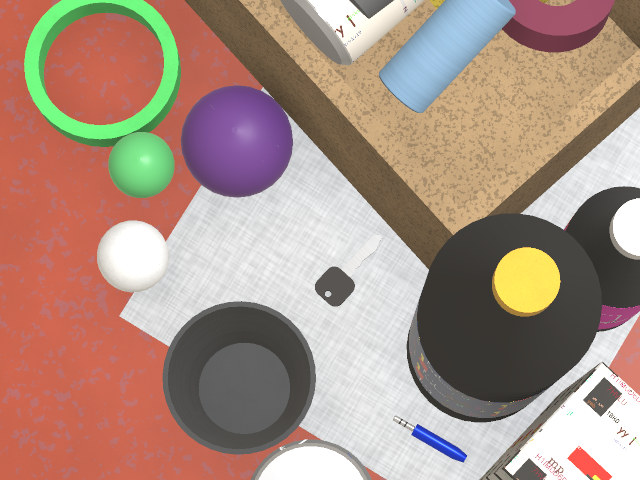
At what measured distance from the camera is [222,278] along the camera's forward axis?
1276 mm

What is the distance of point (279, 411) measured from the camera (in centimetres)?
126.0

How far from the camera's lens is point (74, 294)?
4.187 feet

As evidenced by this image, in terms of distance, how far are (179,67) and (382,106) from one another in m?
0.126

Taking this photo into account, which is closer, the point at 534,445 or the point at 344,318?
the point at 534,445

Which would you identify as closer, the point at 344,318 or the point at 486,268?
the point at 486,268

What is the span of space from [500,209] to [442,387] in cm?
10.1

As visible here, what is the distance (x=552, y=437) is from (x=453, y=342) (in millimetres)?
81

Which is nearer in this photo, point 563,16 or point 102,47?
point 563,16

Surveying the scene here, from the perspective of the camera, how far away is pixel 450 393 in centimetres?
114.2

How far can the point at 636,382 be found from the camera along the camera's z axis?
4.155 ft

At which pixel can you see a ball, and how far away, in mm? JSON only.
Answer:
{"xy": [132, 256], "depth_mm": 1235}

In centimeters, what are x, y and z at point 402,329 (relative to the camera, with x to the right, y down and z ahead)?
(5.0, 5.4, 127.1)

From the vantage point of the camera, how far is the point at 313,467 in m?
1.129

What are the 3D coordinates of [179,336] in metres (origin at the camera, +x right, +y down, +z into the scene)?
(-0.079, 0.055, 1.194)

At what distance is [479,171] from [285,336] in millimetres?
166

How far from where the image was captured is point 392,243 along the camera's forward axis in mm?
1279

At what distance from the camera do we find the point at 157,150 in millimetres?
1253
